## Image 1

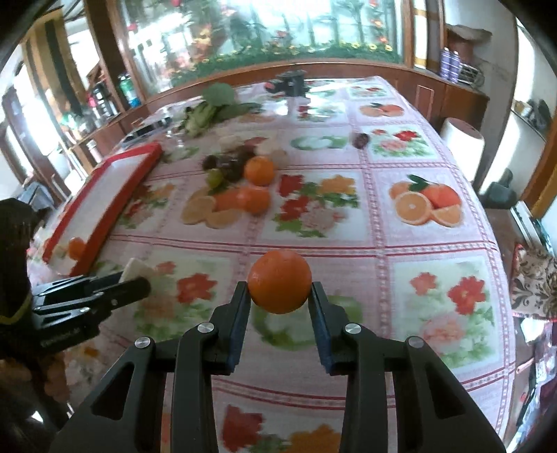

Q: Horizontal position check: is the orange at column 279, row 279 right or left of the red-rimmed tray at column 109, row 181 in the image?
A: right
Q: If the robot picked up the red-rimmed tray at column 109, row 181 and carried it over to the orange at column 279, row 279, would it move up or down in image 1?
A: down
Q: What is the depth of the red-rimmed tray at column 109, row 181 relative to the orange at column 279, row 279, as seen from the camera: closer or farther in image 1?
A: farther
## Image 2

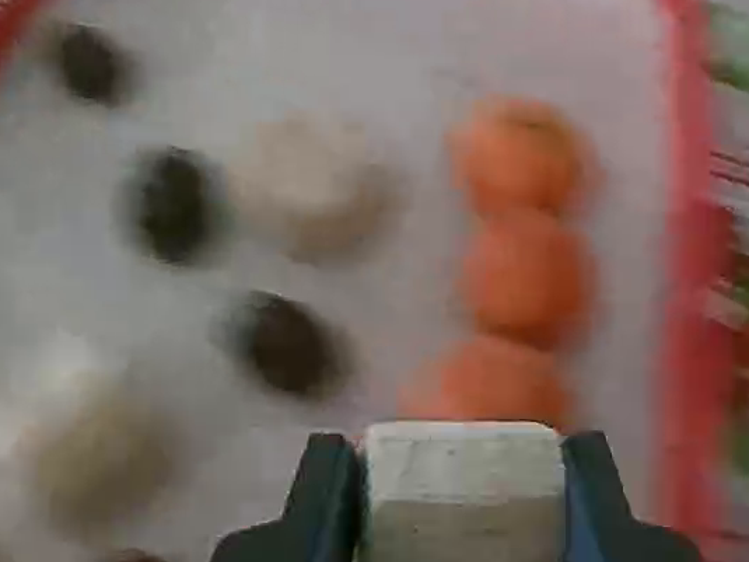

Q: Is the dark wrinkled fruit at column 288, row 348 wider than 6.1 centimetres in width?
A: no
